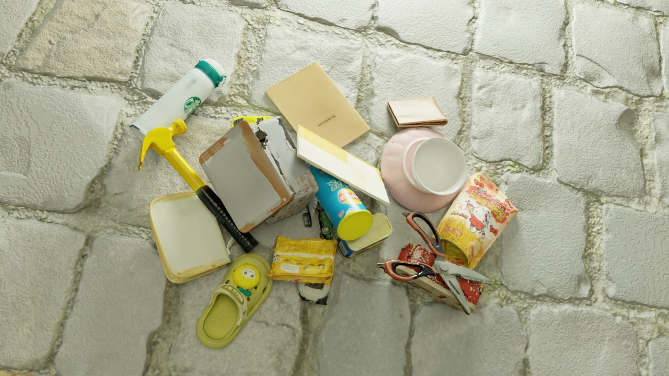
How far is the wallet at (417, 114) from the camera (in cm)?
107.7
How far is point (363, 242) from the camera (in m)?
0.926
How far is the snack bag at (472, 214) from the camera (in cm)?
102.0
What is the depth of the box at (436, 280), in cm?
94.8
